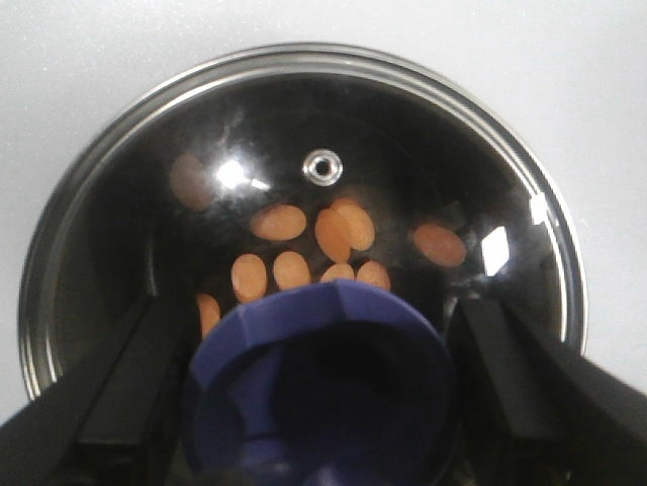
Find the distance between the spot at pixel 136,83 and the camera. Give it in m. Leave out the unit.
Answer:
0.227
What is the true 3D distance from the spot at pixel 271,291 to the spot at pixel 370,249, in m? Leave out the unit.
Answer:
0.051
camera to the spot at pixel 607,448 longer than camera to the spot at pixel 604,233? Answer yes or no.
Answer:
No
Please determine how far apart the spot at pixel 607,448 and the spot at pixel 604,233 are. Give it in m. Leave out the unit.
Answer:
0.210
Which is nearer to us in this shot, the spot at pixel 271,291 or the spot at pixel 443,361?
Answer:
spot at pixel 443,361
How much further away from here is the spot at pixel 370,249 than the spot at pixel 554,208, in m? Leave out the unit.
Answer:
0.083
